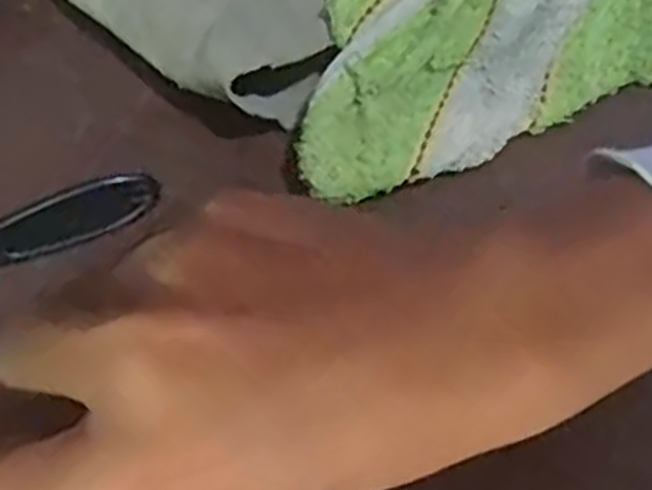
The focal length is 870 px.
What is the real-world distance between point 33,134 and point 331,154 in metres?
0.140

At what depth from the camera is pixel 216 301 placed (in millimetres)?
191

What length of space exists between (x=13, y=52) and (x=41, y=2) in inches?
1.07

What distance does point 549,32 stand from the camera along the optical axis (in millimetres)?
301

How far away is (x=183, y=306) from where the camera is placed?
19.0 cm

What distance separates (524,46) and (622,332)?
135 millimetres

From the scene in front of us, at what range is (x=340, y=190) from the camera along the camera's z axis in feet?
0.990

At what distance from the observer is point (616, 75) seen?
1.032 ft

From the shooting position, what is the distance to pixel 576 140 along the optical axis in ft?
1.032

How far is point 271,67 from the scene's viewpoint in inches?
12.26

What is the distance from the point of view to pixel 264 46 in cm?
31.4

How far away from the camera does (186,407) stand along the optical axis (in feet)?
0.607

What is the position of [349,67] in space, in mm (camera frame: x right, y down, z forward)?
(9, -63, 307)

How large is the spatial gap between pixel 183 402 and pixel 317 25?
0.594ft

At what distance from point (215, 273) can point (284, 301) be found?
0.017 m

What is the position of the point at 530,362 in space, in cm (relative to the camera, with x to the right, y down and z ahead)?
(4.7, 2.7, 19.7)

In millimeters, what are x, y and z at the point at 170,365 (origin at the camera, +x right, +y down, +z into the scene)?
(-30, 24, 185)
